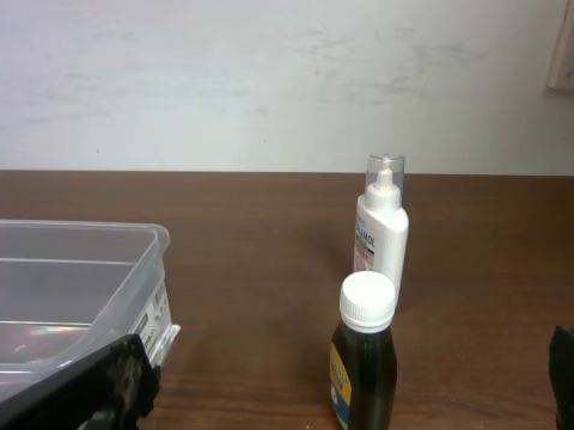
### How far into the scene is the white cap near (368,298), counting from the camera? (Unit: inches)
8.0 inches.

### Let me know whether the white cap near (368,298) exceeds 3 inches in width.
no

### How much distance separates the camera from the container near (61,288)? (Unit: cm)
Looks like 33.5 centimeters.

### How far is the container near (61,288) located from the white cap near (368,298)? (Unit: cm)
Roughly 28.8 centimeters.

